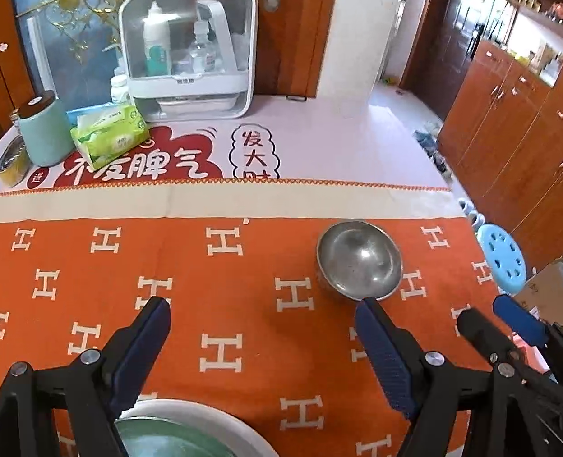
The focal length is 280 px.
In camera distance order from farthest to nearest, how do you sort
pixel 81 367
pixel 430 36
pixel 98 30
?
1. pixel 430 36
2. pixel 98 30
3. pixel 81 367

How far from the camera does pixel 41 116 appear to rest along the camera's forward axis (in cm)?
32.4

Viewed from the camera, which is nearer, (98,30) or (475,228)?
(98,30)

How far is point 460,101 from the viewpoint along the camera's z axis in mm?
1592

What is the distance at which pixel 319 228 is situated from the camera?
396 mm

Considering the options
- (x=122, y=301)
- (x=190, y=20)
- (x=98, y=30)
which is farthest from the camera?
(x=98, y=30)

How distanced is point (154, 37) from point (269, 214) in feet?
1.292

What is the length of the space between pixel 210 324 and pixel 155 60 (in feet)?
1.554

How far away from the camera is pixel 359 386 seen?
27.0cm

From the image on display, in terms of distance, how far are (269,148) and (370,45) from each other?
38.5cm

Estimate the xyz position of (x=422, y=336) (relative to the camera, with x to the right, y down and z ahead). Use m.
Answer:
(0.188, 0.140, 0.313)

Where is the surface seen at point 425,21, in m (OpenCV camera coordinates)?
(1.553, -2.125, 1.993)

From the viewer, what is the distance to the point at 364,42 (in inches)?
21.11

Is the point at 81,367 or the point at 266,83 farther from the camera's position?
the point at 266,83

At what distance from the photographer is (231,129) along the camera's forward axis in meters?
0.515

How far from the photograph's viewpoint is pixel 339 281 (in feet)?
1.036

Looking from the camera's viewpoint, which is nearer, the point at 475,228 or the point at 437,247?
the point at 437,247

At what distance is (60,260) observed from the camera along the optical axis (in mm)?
297

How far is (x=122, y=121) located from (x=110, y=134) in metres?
0.037

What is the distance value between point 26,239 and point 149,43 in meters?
0.408

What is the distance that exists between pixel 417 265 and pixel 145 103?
1.858 feet

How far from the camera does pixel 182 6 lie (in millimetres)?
356

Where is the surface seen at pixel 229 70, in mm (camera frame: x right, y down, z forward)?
(-91, -290, 445)
